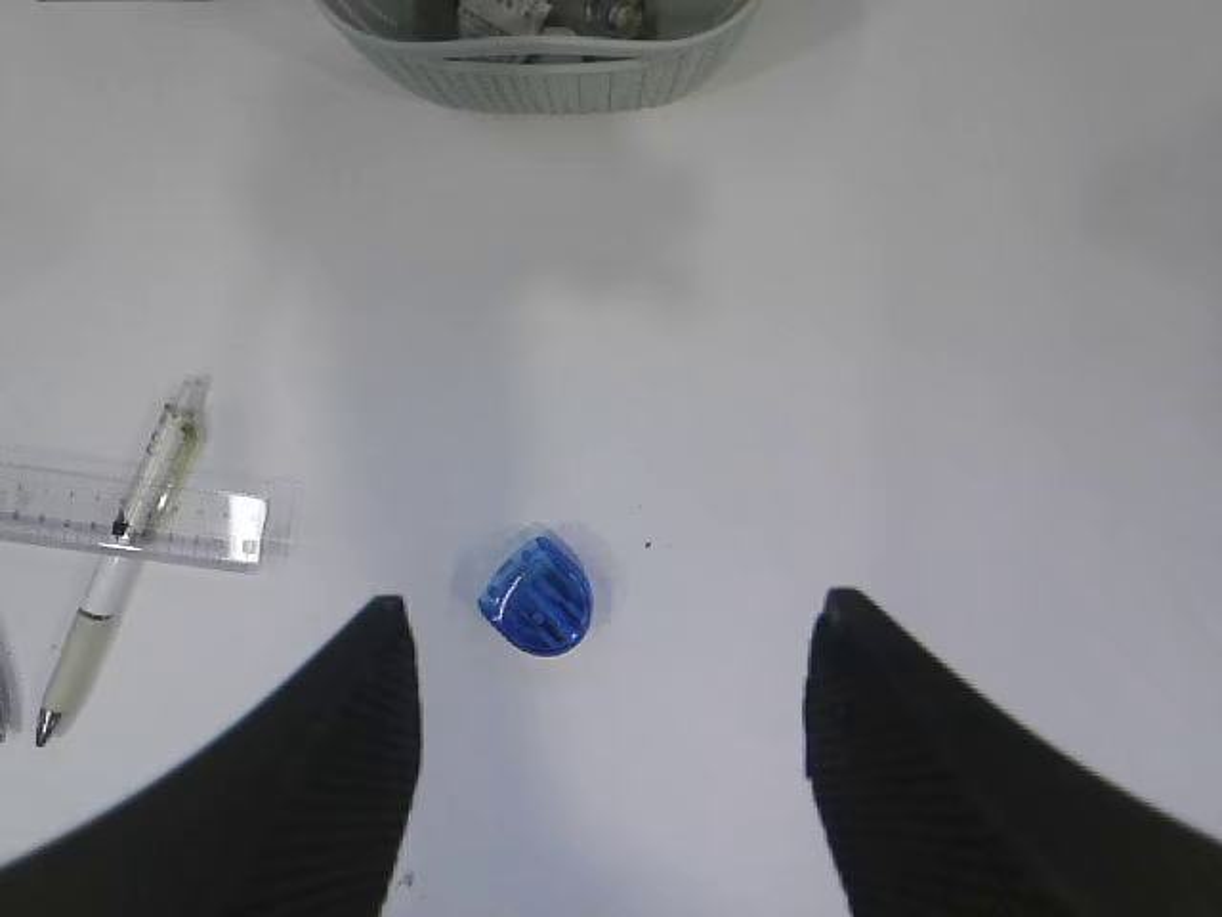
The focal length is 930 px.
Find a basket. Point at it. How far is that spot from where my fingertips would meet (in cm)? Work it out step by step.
Where the fingertips would meet: at (605, 619), depth ≈ 12.1 cm
Basket: at (625, 75), depth ≈ 29.9 cm
Ahead = object depth - fingertip depth = 29.9 - 12.1 = 17.8 cm
Right of the fingertips ≈ 0.5 cm
Down from the fingertips ≈ -13.6 cm
Distance = √(ahead² + right² + down²) = √(17.8² + 0.5² + (-13.6)²) = 22.4 cm
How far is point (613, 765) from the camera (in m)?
0.37
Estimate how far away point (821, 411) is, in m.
0.37
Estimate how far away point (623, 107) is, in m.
0.35
